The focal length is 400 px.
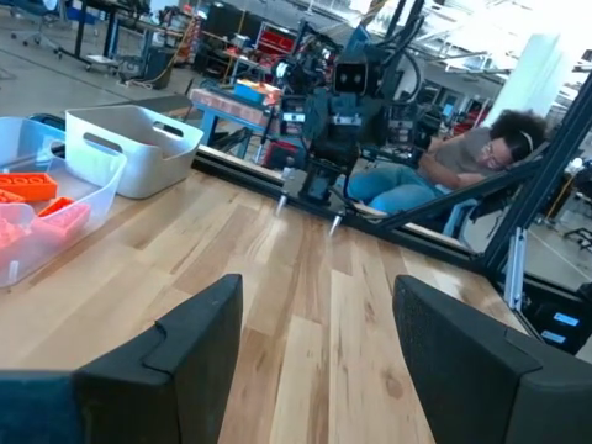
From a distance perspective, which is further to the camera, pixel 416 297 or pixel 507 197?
pixel 507 197

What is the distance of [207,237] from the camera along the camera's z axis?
0.521 meters

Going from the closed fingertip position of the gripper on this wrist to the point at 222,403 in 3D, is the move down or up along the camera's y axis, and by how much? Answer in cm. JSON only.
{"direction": "down", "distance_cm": 1.8}

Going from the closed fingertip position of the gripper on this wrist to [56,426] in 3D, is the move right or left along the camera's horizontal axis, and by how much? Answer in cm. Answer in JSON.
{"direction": "left", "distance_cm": 3.0}

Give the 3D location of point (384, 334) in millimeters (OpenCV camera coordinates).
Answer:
(101, 129, 458)

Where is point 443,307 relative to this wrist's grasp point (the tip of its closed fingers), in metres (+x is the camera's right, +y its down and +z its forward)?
(0.023, -0.002, -0.024)

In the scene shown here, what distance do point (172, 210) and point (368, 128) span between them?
30.5cm

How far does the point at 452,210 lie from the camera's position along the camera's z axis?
840mm

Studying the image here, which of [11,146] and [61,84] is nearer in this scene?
[11,146]

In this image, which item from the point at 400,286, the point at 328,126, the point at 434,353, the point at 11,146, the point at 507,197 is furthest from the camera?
the point at 507,197

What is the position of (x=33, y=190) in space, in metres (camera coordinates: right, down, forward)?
(-0.288, -0.035, 0.430)

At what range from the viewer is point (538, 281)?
0.787m

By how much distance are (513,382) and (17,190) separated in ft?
1.601

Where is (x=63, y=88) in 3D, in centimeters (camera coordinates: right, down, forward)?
(-234.7, -135.2, 397.1)

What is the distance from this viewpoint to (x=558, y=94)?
12.047ft

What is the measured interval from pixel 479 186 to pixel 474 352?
2.333 feet

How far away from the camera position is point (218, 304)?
84 mm

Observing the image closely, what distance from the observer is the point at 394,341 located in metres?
0.454

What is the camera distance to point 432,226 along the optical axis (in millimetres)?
842

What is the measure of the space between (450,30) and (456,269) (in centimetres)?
396.4

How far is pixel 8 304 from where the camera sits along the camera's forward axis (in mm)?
304

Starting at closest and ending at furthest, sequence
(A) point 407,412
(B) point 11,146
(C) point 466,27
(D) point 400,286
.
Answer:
1. (D) point 400,286
2. (A) point 407,412
3. (B) point 11,146
4. (C) point 466,27

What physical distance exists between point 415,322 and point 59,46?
620.8 centimetres

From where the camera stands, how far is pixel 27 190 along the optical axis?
42.5 cm

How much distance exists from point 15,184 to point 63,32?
579.2cm

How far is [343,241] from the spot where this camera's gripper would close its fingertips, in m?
0.581

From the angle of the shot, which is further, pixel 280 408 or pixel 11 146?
pixel 11 146
